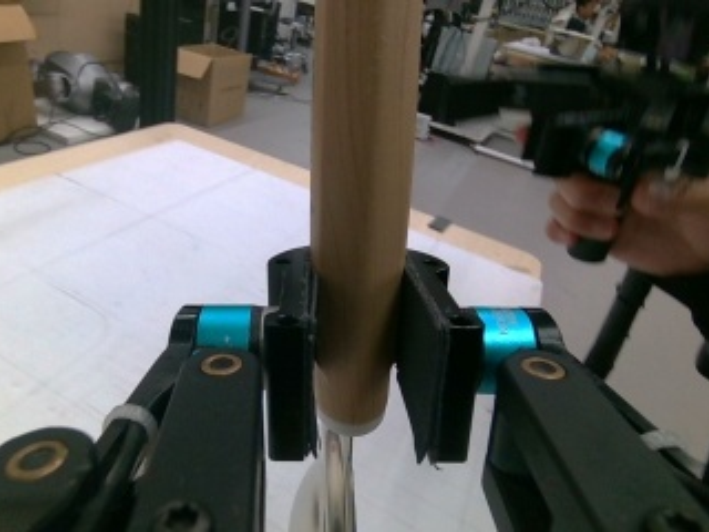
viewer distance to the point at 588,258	31 cm
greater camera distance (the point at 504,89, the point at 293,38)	the point at 293,38
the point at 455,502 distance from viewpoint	28 cm
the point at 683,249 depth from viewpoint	29 cm
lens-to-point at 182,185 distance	53 cm
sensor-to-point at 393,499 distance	27 cm
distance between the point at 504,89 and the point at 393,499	23 cm
